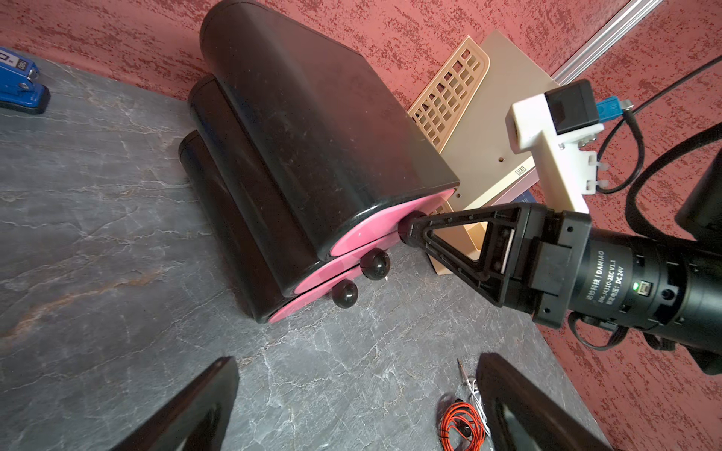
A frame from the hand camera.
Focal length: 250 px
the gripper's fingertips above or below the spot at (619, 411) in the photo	Above.
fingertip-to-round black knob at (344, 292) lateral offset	0.6in left.
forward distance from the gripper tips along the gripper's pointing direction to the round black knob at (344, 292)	5.9in.
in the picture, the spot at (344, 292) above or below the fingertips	Above.
